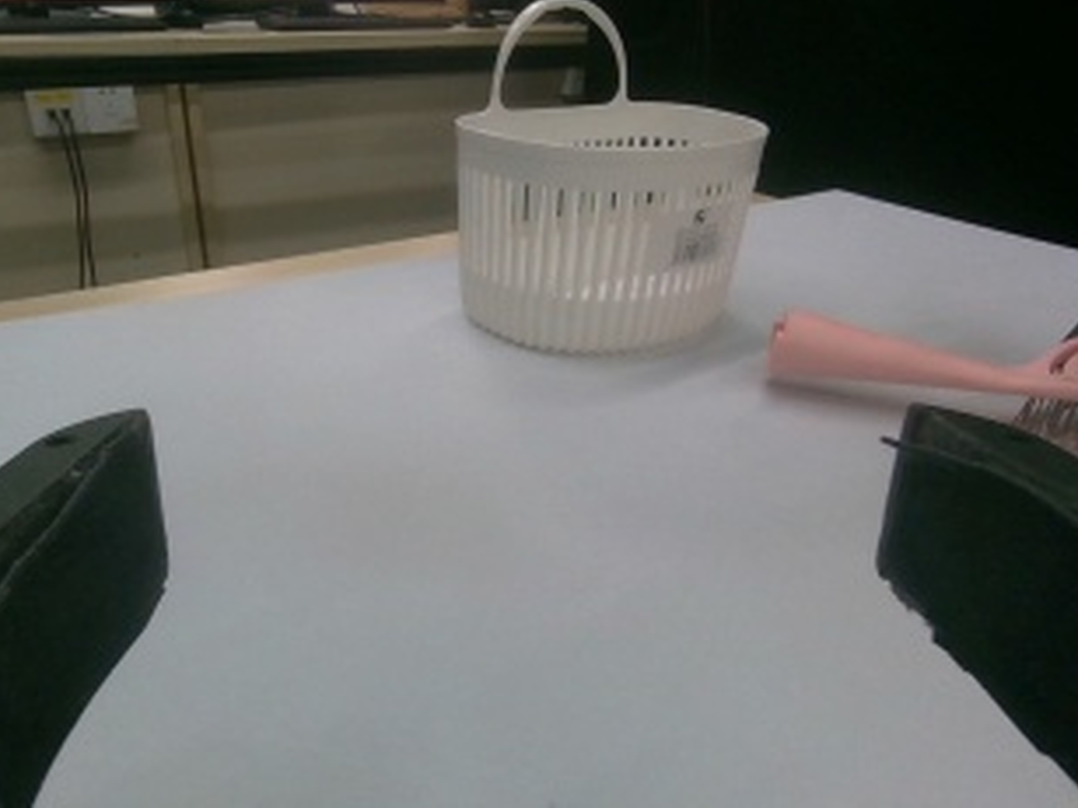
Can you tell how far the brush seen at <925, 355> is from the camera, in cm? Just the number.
31.2

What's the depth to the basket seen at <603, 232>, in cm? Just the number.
33.7

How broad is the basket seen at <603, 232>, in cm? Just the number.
13.8

